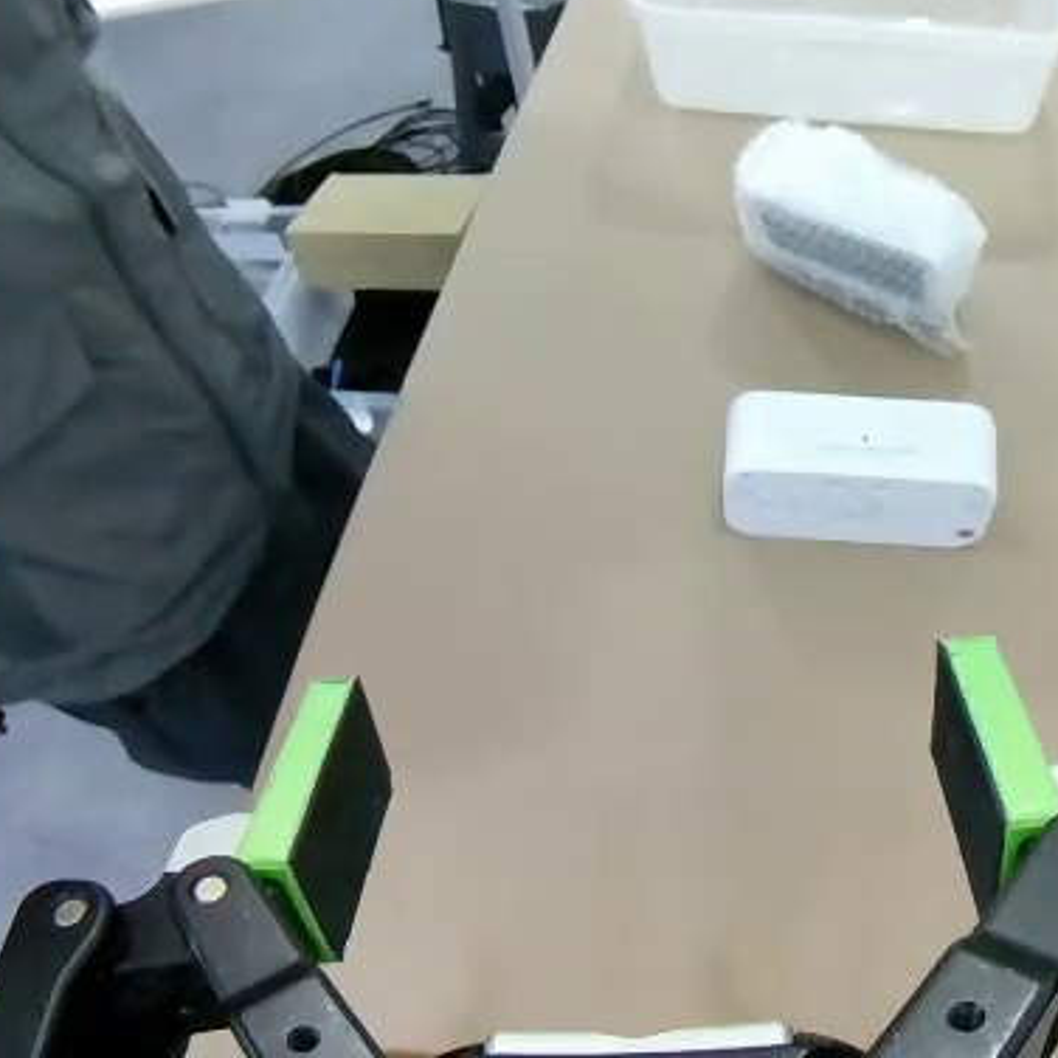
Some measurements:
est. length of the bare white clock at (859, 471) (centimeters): 13.3
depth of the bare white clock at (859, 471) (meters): 0.479
